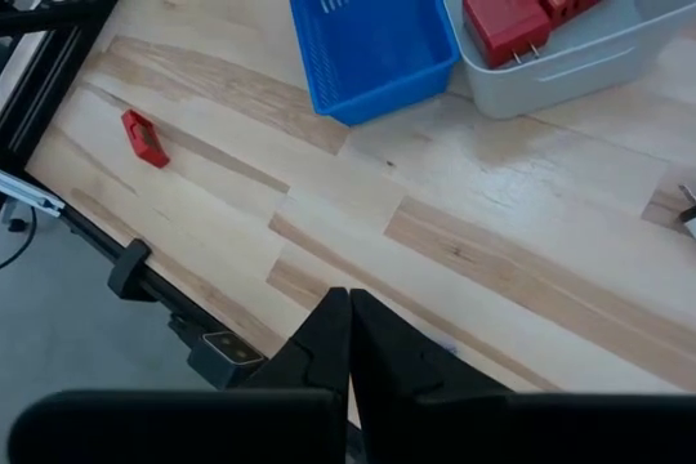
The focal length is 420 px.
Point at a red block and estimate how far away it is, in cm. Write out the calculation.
Pixel: (508, 23)
Endpoints: (471, 34), (549, 34)
Size in the image = 549 − 471 = 78 px
True size ≈ 5.7 cm
Distance from the camera = focal length × true size / size in the image = 420 × 5.7 / 78 = 30.7 cm
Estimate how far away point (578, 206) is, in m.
0.30
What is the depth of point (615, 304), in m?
0.28
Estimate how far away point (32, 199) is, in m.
0.50
